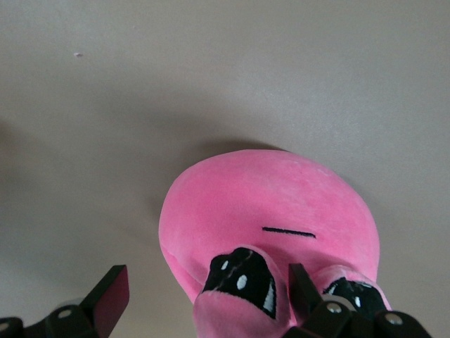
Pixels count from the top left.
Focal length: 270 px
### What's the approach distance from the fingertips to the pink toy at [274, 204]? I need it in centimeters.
The fingertips would draw even with the pink toy at [274, 204] after a forward move of 4.2 cm.

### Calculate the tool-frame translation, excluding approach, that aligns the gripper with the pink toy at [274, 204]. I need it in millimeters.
The in-plane displacement from the gripper axis to the pink toy at [274, 204] amounts to 47 mm to the right and 29 mm up.

